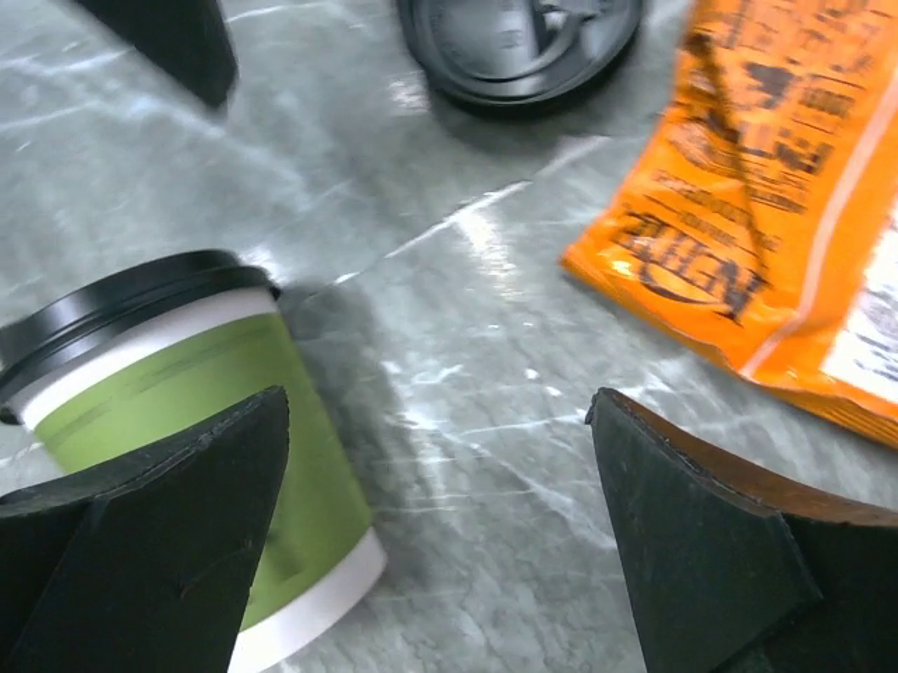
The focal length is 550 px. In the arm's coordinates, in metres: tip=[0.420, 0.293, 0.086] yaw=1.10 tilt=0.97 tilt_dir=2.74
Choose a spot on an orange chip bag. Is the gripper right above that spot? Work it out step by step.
Orange chip bag: pixel (747, 237)
Going straight down, the gripper lands at: (466, 396)
Gap right in the picture: about 0.099 m
Gap up in the picture: about 0.054 m
Picture right, in the arm's axes = (cos(yaw), sin(yaw)) = (cos(1.10), sin(1.10)) = (0.454, 0.891)
Picture up, in the arm's axes = (-sin(yaw), cos(yaw)) = (-0.891, 0.454)
Move = gap right * picture right + gap up * picture up = 0.099 * (0.454, 0.891) + 0.054 * (-0.891, 0.454) = (-0.003, 0.113) m
New position = tip + move = (0.420, 0.293) + (-0.003, 0.113) = (0.417, 0.406) m
Distance to move = sqrt((-0.003)^2 + 0.113^2) = 0.113 m
Lined up (within 0.02 m)? 0.113 >= 0.02, so no
